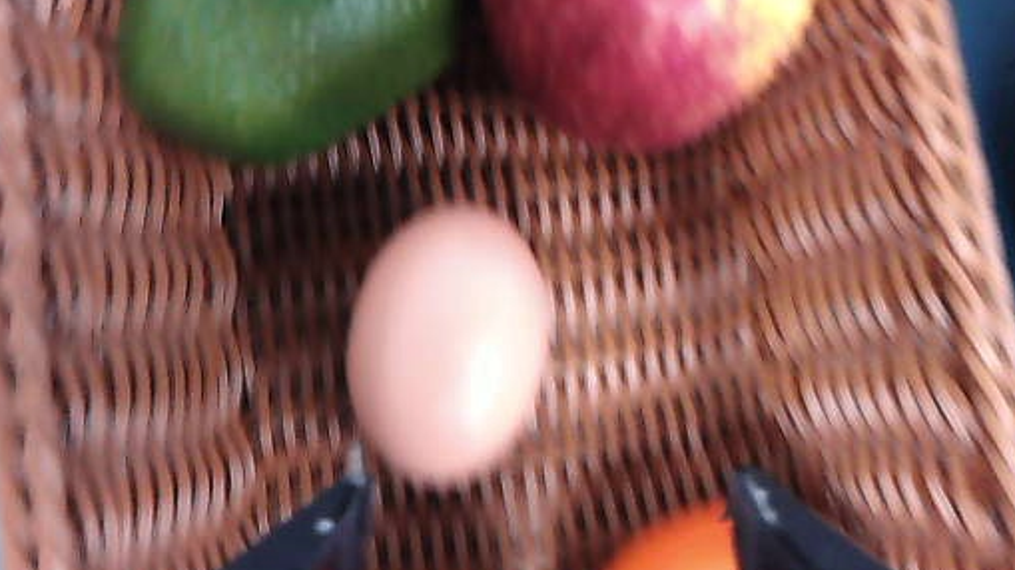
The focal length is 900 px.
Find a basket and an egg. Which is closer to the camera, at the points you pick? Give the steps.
Basket: pixel (784, 299), depth ≈ 22.6 cm
Egg: pixel (451, 311), depth ≈ 18.7 cm
Compare the depths: 18.7 < 22.6
Closer to the camera: egg
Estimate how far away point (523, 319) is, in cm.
19.2
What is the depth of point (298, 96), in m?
0.18
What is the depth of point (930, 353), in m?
0.19
